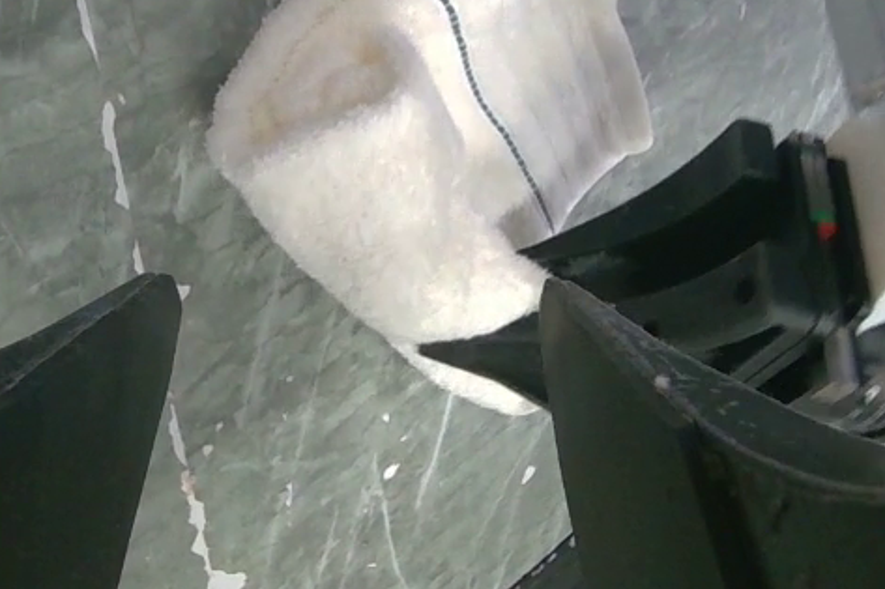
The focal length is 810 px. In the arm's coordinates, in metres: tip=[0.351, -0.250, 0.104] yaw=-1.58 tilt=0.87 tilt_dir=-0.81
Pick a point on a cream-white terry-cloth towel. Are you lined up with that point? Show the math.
Cream-white terry-cloth towel: pixel (433, 105)
Where the gripper would land, going straight down: (130, 165)
Offset right in the picture ≈ 0.075 m
Offset up in the picture ≈ 0.014 m
Picture right, in the arm's axes = (cos(yaw), sin(yaw)) = (cos(-1.58), sin(-1.58)) = (-0.009, -1.000)
Picture up, in the arm's axes = (-sin(yaw), cos(yaw)) = (1.000, -0.009)
Move = offset right · picture right + offset up · picture up = 0.075 · (-0.009, -1.000) + 0.014 · (1.000, -0.009) = (0.013, -0.075) m
Goal = tip + move = (0.351, -0.250) + (0.013, -0.075) = (0.364, -0.325) m
Distance to move = √(0.013² + (-0.075)²) = 0.076 m
Lined up (within 0.02 m)? 0.076 ≥ 0.02, so no
